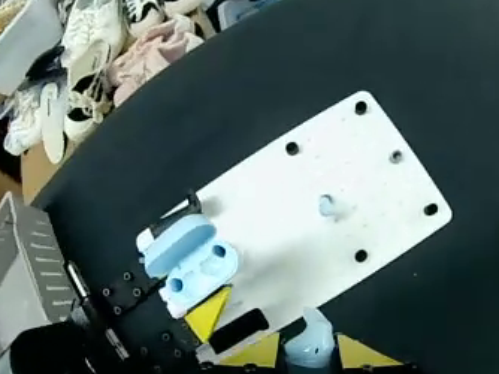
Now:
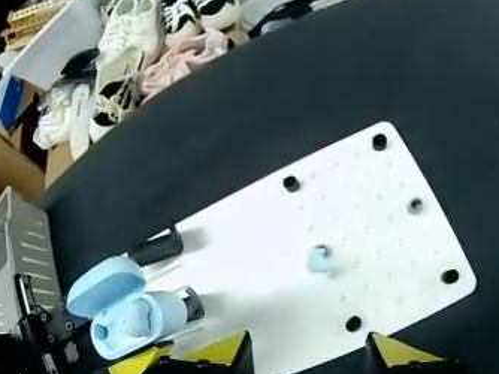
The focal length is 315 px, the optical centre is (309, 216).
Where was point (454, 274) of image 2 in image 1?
[434, 207]
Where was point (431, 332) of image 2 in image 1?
[422, 256]
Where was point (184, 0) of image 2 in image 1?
out of view
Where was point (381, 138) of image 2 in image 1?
[362, 104]
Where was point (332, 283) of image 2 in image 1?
[338, 225]
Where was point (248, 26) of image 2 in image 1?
[205, 7]
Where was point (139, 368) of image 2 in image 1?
[213, 313]
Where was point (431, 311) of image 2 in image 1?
[419, 239]
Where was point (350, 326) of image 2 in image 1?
[358, 258]
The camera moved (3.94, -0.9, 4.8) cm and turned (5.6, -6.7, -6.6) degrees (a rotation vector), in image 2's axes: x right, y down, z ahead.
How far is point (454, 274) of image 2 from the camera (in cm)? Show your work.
In image 1: (434, 207)
Lens distortion: too large to triangulate
Estimated depth ≈ 21.5 cm
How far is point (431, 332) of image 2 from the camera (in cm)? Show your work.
In image 1: (422, 256)
Lens distortion: too large to triangulate
Estimated depth ≈ 22.3 cm
